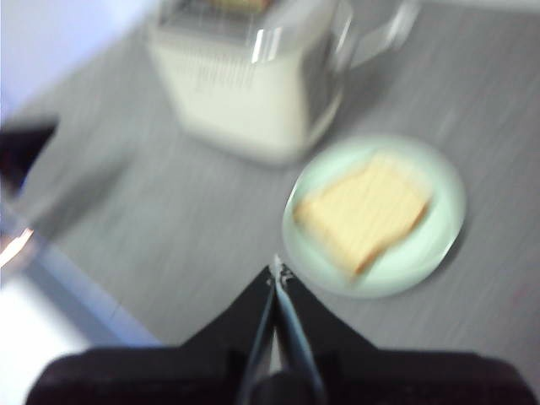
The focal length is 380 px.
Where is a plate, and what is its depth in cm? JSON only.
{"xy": [411, 259], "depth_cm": 42.8}
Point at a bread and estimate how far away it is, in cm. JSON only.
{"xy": [372, 207], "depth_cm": 45.8}
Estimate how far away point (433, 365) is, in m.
0.06
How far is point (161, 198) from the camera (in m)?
0.56
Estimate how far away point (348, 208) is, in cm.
46.2
